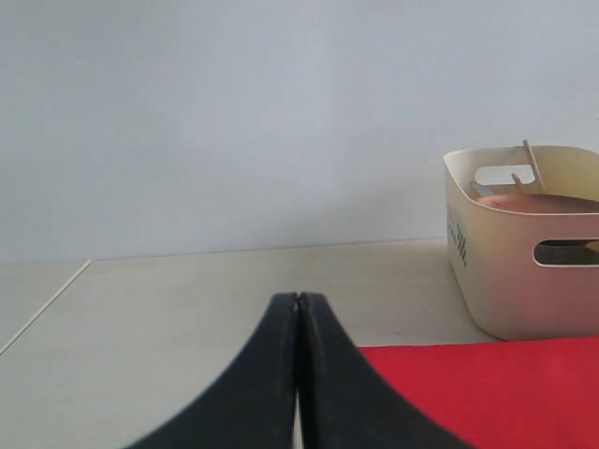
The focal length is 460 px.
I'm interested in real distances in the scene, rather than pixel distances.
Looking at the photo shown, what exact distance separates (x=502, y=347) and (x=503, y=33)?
1.218 feet

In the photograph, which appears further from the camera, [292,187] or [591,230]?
[292,187]

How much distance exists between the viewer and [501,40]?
0.565m

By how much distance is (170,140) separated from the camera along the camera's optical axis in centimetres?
61.5

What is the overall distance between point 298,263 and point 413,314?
18.5 centimetres

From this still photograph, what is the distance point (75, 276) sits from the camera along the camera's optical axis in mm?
648

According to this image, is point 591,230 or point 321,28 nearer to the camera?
point 591,230

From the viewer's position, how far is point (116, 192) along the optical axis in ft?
2.114

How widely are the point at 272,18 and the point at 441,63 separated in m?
0.214

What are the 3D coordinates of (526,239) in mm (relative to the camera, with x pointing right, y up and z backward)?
(196, -31, -399)

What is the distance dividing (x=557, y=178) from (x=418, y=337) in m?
0.289

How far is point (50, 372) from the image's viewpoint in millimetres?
458

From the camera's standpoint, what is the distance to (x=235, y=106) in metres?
0.597

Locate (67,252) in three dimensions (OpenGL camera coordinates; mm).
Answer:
(-338, -71, -683)

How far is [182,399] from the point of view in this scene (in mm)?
409

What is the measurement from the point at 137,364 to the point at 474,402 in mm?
312

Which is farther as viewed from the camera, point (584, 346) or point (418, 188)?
point (418, 188)

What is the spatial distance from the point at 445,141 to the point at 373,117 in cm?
10.3

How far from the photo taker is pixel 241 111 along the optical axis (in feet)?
1.967

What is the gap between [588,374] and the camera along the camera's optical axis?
14.71 inches

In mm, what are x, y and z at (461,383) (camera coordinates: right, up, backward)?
(132, -146, -375)
